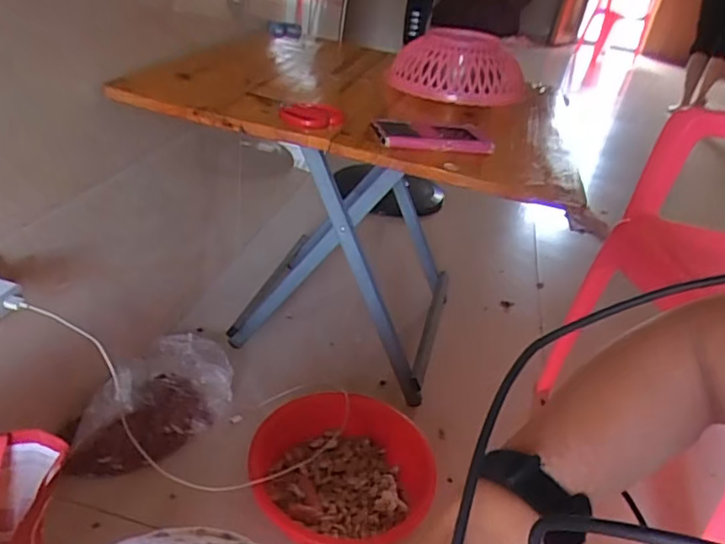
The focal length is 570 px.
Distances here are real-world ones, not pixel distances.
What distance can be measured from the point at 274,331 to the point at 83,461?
549mm

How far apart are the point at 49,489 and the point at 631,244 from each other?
982 millimetres

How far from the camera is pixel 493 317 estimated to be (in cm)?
152.4

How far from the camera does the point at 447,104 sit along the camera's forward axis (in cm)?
101.2

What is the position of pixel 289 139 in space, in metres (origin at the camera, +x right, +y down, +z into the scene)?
(-0.096, -0.174, 0.747)

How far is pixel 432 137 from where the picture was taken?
2.578 feet

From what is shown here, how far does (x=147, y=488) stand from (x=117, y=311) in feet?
1.009

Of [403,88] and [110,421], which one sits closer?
[110,421]

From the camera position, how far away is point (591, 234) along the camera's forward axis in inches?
85.79

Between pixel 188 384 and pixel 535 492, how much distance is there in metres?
0.833

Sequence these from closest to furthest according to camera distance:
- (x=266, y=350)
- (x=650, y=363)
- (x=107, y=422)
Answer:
(x=650, y=363) → (x=107, y=422) → (x=266, y=350)

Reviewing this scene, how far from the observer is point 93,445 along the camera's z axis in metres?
0.902

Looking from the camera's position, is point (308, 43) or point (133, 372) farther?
point (308, 43)

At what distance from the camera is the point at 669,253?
107.6cm

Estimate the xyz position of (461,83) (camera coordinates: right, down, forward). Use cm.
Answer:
(17.4, -33.2, 100.5)

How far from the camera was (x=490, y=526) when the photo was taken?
0.918 feet

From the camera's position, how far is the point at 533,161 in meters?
0.864

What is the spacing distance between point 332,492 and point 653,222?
0.744 meters

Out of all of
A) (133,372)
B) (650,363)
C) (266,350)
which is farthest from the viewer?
(266,350)

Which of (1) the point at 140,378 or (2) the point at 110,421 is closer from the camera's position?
(2) the point at 110,421

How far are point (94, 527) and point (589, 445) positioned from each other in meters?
0.773

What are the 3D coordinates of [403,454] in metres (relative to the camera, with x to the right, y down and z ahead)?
(0.070, 0.308, 0.962)

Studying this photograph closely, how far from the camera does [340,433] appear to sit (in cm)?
99.3
